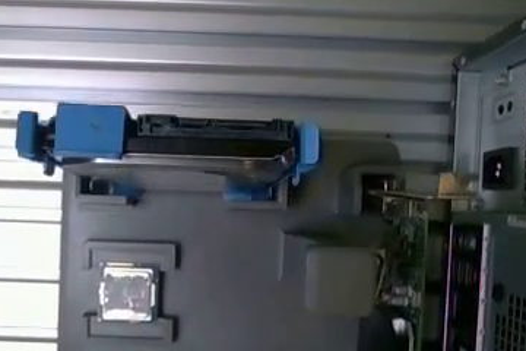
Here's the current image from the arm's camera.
Query: Considering the gripper fingers open to 2 centimeters, is the square silver processor chip narrow enough to fit between them?
a: Yes
b: No
Result: b: No
Query: what sideways direction should the square silver processor chip move in to be centred in the image horizontally?
a: right
b: left
Result: a: right
